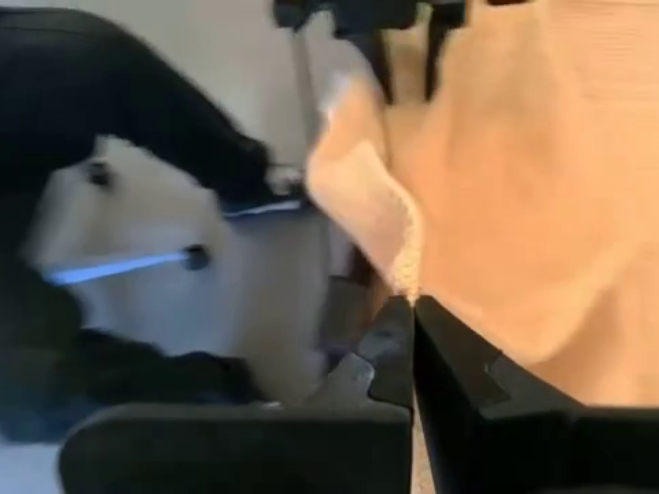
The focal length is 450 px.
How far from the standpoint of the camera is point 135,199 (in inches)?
31.32

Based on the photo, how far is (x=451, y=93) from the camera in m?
0.365

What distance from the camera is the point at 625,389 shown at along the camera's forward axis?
27.1cm

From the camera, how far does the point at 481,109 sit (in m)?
0.362

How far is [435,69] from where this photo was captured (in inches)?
12.89

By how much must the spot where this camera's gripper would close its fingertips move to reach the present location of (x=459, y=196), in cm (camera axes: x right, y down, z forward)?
(8.1, -5.7, 23.1)

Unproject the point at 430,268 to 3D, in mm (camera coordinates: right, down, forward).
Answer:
(74, 15, 319)

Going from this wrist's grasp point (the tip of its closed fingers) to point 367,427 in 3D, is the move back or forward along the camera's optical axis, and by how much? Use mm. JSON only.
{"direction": "back", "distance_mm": 74}

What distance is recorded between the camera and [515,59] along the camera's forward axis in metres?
0.372

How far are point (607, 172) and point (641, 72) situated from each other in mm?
105

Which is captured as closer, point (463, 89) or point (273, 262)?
point (463, 89)

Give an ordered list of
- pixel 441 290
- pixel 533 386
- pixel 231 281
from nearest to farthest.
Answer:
pixel 533 386
pixel 441 290
pixel 231 281

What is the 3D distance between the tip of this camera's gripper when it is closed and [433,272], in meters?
0.217

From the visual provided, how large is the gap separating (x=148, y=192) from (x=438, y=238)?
617 mm

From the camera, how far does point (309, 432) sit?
34 mm

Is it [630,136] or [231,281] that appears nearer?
[630,136]

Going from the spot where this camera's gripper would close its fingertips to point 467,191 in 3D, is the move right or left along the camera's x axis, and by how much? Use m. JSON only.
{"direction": "right", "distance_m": 0.087}

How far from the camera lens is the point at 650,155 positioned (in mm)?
323

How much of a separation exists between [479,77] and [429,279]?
18.6 centimetres

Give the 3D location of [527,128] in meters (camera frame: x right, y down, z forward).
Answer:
(0.163, -0.098, 0.351)

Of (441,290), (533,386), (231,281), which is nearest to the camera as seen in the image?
(533,386)

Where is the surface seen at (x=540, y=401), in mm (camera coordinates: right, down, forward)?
(28, 21, 57)

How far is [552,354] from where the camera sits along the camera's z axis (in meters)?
0.280

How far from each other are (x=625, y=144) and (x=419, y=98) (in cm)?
16.7

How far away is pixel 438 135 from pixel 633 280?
179 millimetres

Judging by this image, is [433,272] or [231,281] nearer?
[433,272]

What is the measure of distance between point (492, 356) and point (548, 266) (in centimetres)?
27.3
